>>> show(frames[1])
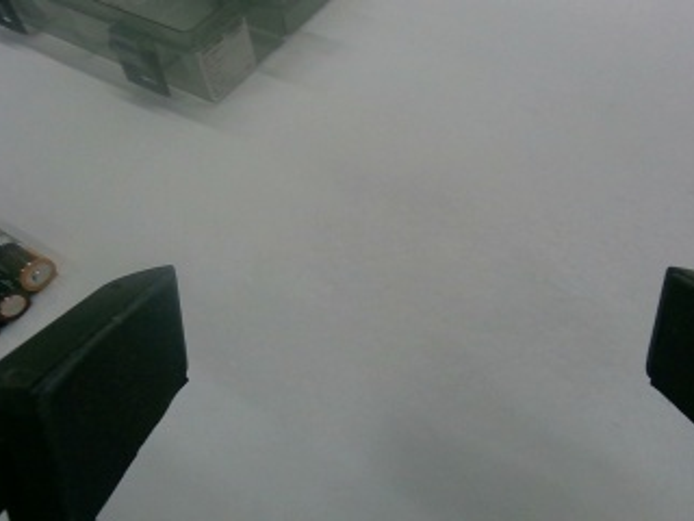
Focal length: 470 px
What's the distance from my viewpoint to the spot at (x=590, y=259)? 18.3 cm, roughly.
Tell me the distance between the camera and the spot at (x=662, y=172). Close to 20.3 cm.
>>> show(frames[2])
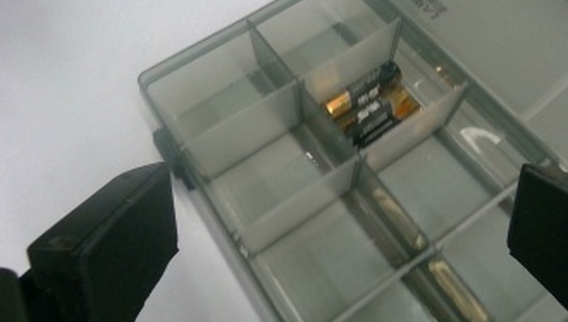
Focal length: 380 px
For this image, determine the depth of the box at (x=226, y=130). Estimated at 17.7 cm.
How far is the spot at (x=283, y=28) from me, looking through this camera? 22.2 cm.
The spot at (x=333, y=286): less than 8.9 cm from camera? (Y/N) N
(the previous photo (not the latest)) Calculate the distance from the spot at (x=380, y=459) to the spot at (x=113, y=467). Best guess: 9.9 cm.
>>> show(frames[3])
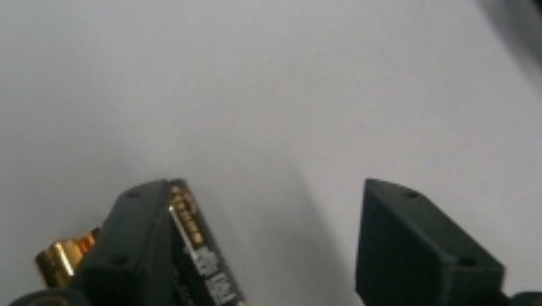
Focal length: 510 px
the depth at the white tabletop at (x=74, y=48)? 14.0 cm.
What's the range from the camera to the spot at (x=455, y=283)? It's about 7.1 cm away.
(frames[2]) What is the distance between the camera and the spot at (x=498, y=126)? Around 17.2 cm.
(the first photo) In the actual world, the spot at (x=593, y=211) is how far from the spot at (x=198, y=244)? My estimate is 16.7 cm.
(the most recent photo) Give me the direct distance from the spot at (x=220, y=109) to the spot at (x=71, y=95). approx 4.1 cm
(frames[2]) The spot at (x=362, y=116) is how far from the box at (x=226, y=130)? About 7.5 cm.
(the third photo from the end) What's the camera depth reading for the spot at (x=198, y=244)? The spot at (x=198, y=244) sits about 20.1 cm away.
